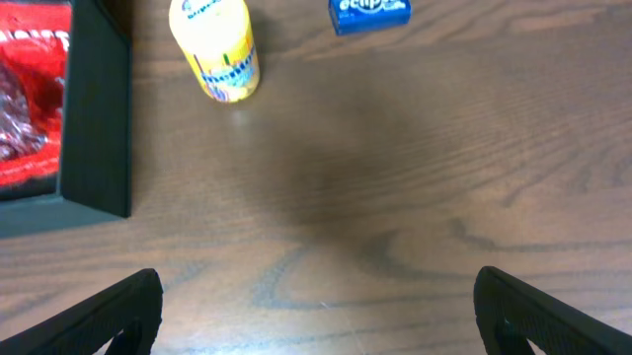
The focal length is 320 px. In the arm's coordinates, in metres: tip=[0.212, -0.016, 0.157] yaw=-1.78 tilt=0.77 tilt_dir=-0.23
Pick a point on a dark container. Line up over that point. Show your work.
Dark container: pixel (86, 198)
Going straight down, the gripper lands at: (308, 290)
Error right in the picture ≈ -0.150 m
Error up in the picture ≈ 0.056 m
Picture right, in the arm's axes = (cos(yaw), sin(yaw)) = (cos(-1.78), sin(-1.78)) = (-0.208, -0.978)
Picture up, in the arm's axes = (-sin(yaw), cos(yaw)) = (0.978, -0.208)
Move = error right * picture right + error up * picture up = -0.150 * (-0.208, -0.978) + 0.056 * (0.978, -0.208) = (0.086, 0.135) m
Goal = tip + move = (0.212, -0.016) + (0.086, 0.135) = (0.298, 0.119) m
Length of the move = sqrt(0.086^2 + 0.135^2) = 0.160 m
Lined up before moving (within 0.02 m)? 0.160 >= 0.02, so no
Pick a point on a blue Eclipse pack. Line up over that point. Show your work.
Blue Eclipse pack: pixel (367, 21)
Going straight down, the gripper lands at: (308, 290)
Error right in the picture ≈ 0.054 m
Error up in the picture ≈ 0.252 m
Picture right, in the arm's axes = (cos(yaw), sin(yaw)) = (cos(-1.78), sin(-1.78)) = (-0.208, -0.978)
Picture up, in the arm's axes = (-sin(yaw), cos(yaw)) = (0.978, -0.208)
Move = error right * picture right + error up * picture up = 0.054 * (-0.208, -0.978) + 0.252 * (0.978, -0.208) = (0.235, -0.105) m
Goal = tip + move = (0.212, -0.016) + (0.235, -0.105) = (0.447, -0.121) m
Length of the move = sqrt(0.235^2 + (-0.105)^2) = 0.257 m
Lined up before moving (within 0.02 m)? 0.257 >= 0.02, so no
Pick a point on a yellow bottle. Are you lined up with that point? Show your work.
Yellow bottle: pixel (209, 23)
Going straight down, the gripper lands at: (308, 290)
Error right in the picture ≈ -0.071 m
Error up in the picture ≈ 0.172 m
Picture right, in the arm's axes = (cos(yaw), sin(yaw)) = (cos(-1.78), sin(-1.78)) = (-0.208, -0.978)
Picture up, in the arm's axes = (-sin(yaw), cos(yaw)) = (0.978, -0.208)
Move = error right * picture right + error up * picture up = -0.071 * (-0.208, -0.978) + 0.172 * (0.978, -0.208) = (0.183, 0.034) m
Goal = tip + move = (0.212, -0.016) + (0.183, 0.034) = (0.395, 0.018) m
Length of the move = sqrt(0.183^2 + 0.034^2) = 0.186 m
Lined up (within 0.02 m)? 0.186 >= 0.02, so no
